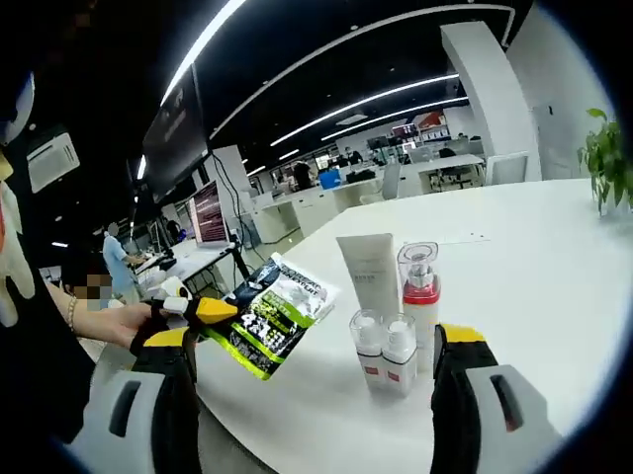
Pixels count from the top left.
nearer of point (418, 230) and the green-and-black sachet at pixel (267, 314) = green-and-black sachet at pixel (267, 314)
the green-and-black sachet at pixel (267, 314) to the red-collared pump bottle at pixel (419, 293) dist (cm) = 17
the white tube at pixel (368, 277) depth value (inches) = 8
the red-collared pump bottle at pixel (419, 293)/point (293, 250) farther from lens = point (293, 250)
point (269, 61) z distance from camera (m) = 2.01
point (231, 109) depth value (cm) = 303
